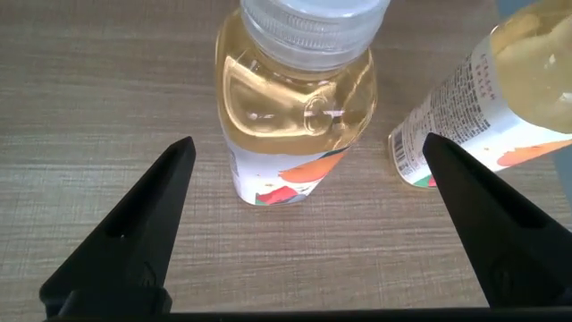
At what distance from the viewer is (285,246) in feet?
0.75

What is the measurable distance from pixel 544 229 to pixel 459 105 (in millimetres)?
115

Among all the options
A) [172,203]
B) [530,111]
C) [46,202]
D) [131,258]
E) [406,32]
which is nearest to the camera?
[131,258]

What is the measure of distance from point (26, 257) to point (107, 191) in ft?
0.22

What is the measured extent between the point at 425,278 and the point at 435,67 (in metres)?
0.21

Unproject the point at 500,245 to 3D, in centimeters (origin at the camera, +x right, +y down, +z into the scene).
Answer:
(5.8, 2.3, 7.8)

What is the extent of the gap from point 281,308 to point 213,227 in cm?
7.8

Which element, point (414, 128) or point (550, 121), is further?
point (414, 128)

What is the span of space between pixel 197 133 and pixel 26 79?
0.486 feet

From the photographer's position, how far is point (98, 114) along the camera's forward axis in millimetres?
244

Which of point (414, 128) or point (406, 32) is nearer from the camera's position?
point (414, 128)

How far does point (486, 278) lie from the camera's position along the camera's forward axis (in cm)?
8.4

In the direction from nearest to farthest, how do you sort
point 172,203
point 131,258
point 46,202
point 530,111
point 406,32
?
point 131,258 < point 172,203 < point 530,111 < point 46,202 < point 406,32

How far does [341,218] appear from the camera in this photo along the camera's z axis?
24.3cm

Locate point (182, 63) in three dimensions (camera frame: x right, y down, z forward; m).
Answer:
(-0.093, -0.087, 0.267)

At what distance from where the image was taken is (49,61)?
0.25 meters

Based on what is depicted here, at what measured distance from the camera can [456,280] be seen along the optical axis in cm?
23.7

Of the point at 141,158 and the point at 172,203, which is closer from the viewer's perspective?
the point at 172,203

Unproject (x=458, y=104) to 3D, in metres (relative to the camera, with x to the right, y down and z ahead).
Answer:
(0.103, -0.032, 0.172)

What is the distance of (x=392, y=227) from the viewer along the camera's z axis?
0.25 metres

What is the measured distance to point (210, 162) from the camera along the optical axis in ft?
0.81

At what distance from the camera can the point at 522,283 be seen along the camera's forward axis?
0.07 m

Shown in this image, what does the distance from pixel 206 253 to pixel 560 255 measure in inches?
7.93
